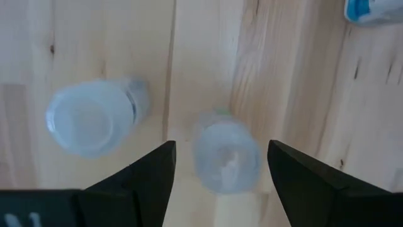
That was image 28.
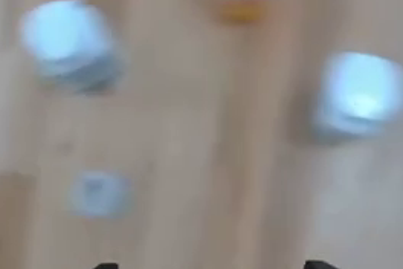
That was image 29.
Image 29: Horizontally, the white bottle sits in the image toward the left.
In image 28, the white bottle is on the left.
